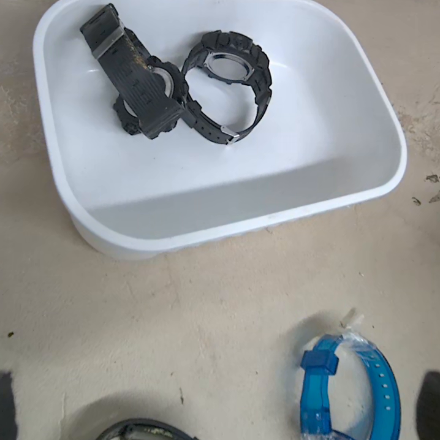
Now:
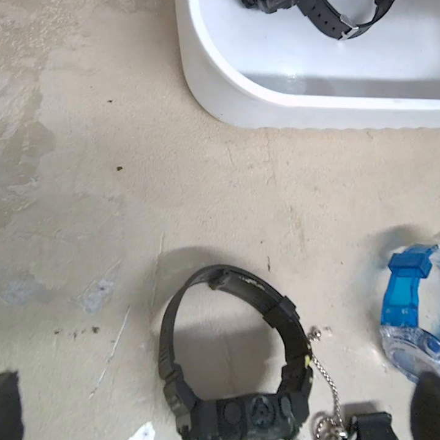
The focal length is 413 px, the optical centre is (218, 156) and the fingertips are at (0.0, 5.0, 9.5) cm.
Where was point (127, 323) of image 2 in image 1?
out of view
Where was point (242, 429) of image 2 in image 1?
out of view
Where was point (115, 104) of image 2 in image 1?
[1, 264]
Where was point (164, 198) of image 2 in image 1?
[63, 355]
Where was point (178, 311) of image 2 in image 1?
out of view
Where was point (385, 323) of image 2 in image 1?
[304, 430]
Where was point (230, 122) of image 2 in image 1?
[124, 258]
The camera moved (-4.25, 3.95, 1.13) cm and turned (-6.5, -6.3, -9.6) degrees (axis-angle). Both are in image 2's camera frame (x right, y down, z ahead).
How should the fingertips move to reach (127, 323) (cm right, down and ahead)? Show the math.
Match in image 1: out of view, so can't triangulate
Depth by eye ~ 20.8 cm
Right of the camera ~ -4.6 cm
Down from the camera ~ 7.9 cm
From the fingertips = (right, down, depth) - fingertips = (-4.6, 7.9, 20.8) - (0.0, 5.0, 9.5) = (-4.6, 2.9, 11.3) cm
Would closing now pinch that exact spot? no
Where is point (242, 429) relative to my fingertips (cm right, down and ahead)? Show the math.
Match in image 1: out of view, so can't triangulate
Depth by eye ~ 16.5 cm
Right of the camera ~ 1.0 cm
Down from the camera ~ 10.3 cm
From the fingertips = (right, down, depth) - fingertips = (1.0, 10.3, 16.5) - (0.0, 5.0, 9.5) = (1.0, 5.3, 7.0) cm
Would closing now pinch that exact spot? no
